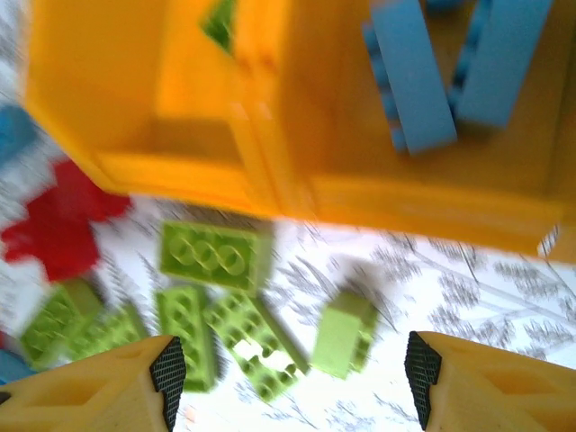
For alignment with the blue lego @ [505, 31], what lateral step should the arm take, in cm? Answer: 8.0 cm right
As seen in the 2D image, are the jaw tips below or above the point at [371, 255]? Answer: below
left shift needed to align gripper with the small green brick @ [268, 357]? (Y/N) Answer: Y
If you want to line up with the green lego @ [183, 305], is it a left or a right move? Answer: left
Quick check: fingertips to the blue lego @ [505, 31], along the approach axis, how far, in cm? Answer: roughly 7.7 cm
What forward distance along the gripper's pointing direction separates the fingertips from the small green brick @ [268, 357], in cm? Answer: roughly 7.2 cm
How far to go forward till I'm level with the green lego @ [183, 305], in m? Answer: roughly 0.100 m
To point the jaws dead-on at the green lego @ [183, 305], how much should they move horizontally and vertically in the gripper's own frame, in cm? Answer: 6.6 cm left; 6.7 cm down
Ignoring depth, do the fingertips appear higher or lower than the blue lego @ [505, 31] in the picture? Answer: lower
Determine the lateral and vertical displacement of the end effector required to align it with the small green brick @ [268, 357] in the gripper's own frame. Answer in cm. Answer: 1.3 cm left; 8.0 cm down
